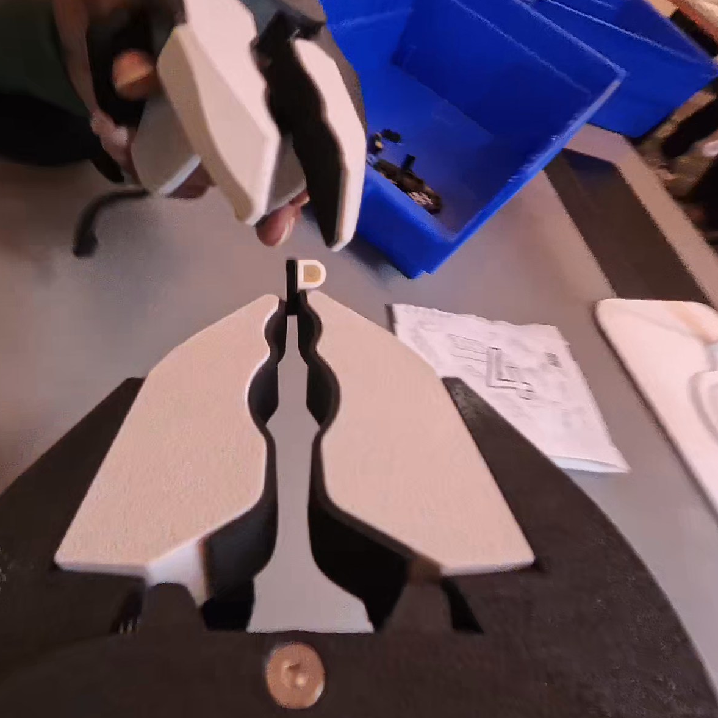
Range to the point at (211, 243)?
Answer:
~27.9 cm.
Estimate depth: the point at (693, 316).
Answer:
~46.7 cm.
what depth is the point at (609, 3) at
Answer:
~71.0 cm.
What depth would a depth sensor at the camera report for the point at (469, 283)?
Answer:
~36.5 cm.
Please give distance of the point at (587, 137) from the point at (609, 3).
Answer:
~25.3 cm.
Any idea how far the point at (211, 243) is from the point at (693, 316)?
Answer:
~41.8 cm.
